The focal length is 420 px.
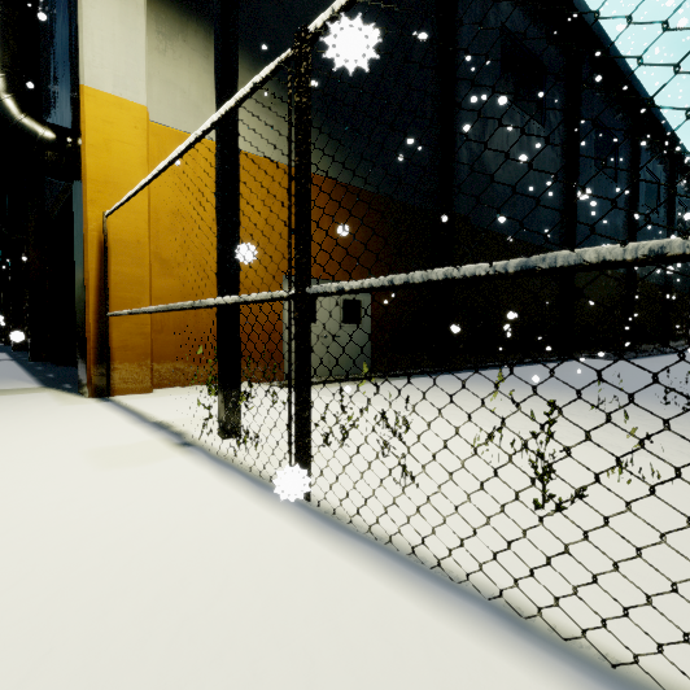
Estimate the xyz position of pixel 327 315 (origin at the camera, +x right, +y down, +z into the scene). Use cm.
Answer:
(-44, -75, 1081)

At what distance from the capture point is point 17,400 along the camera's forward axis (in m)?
6.71

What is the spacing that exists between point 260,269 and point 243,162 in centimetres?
225

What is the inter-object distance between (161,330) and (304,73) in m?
6.45

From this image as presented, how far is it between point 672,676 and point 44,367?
14.9 m

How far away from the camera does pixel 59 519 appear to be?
2465mm

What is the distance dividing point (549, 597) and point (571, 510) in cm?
100

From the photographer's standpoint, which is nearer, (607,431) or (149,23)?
(607,431)

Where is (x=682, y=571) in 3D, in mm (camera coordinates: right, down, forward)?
(1572, 1053, 1867)

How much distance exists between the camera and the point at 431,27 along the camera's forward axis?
12973 millimetres

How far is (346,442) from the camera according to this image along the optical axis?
4.13 m

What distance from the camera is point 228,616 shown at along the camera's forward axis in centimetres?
161

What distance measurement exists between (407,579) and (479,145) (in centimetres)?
1609

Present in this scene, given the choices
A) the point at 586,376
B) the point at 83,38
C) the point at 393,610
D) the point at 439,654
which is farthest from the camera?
the point at 586,376

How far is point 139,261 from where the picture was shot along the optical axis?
7.30 m

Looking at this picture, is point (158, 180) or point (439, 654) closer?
point (439, 654)

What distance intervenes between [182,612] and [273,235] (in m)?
8.73

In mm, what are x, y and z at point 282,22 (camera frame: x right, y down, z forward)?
(-1409, -7283, 9557)

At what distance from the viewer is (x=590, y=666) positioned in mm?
1343

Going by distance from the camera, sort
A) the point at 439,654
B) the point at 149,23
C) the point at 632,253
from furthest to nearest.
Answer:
the point at 149,23
the point at 439,654
the point at 632,253

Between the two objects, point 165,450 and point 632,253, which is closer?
point 632,253

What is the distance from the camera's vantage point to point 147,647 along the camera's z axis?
4.77 feet

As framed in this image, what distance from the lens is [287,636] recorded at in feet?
4.94
